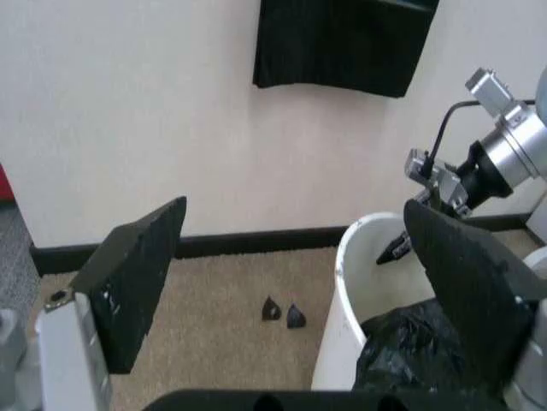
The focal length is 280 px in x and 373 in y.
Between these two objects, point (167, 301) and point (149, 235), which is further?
point (167, 301)

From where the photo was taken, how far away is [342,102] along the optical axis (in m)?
0.58

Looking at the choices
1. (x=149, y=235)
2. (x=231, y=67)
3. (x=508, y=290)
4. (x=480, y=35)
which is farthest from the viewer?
(x=480, y=35)

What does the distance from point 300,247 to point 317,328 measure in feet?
0.60

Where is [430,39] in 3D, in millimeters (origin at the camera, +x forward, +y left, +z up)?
(558, -323, 259)

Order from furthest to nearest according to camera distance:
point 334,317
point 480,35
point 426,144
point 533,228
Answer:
point 533,228 → point 426,144 → point 480,35 → point 334,317

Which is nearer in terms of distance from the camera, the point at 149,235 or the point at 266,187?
the point at 149,235

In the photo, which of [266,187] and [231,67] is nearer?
[231,67]

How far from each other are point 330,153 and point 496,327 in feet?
1.92

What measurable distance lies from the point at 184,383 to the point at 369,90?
0.55 metres

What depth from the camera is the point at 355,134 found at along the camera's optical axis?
63.4 centimetres

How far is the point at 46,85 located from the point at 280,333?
55.2 cm

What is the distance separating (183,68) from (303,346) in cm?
48.1

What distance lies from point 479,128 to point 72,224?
0.99 meters

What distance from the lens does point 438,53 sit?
0.58 metres

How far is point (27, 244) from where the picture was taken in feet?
2.11

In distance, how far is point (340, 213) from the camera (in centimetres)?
75.4

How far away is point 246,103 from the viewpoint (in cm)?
53.4

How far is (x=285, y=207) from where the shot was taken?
2.285ft

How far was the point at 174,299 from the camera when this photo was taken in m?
0.62

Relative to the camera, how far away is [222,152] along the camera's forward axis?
0.57 meters

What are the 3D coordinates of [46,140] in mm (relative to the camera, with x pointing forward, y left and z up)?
(481, 399, 90)

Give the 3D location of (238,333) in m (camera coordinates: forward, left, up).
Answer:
(0.596, 0.074, -0.202)
